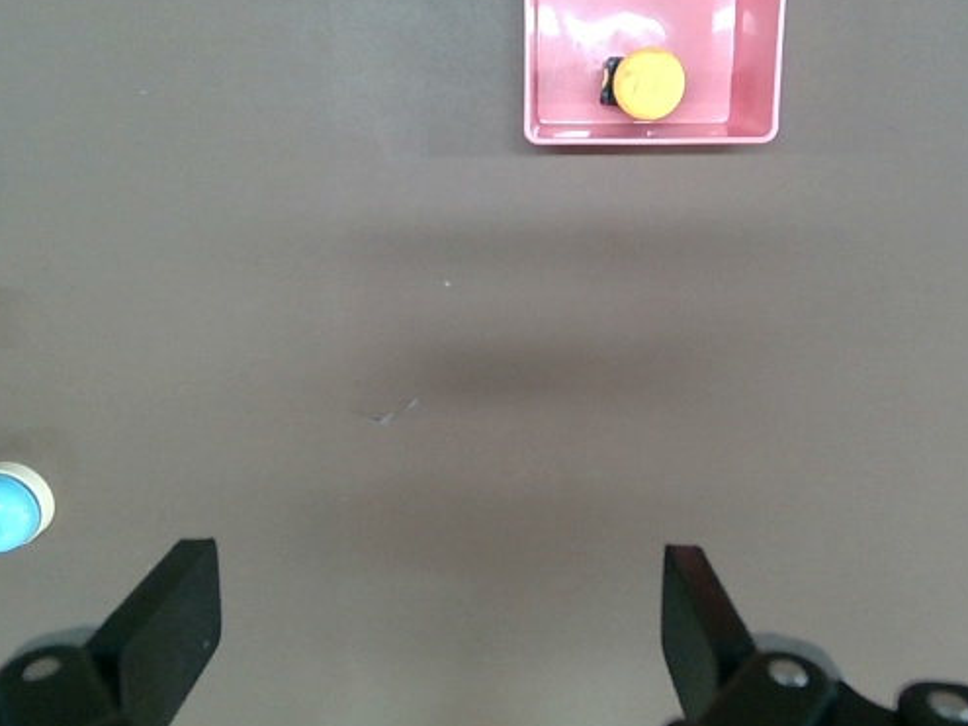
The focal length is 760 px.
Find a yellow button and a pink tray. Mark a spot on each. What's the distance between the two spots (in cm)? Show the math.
Yellow button: pixel (652, 71), depth ≈ 41.1 cm
Pink tray: pixel (703, 0), depth ≈ 47.8 cm
Gap in the image plane ≈ 7.9 cm
Depth gap = 47.8 - 41.1 = 6.7 cm
Total distance = √(gap in the image plane² + depth gap²) = √(7.9² + 6.7²) = 10.4 cm
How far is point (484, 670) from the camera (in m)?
0.594
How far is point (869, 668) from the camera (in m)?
0.587
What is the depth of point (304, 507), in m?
0.564
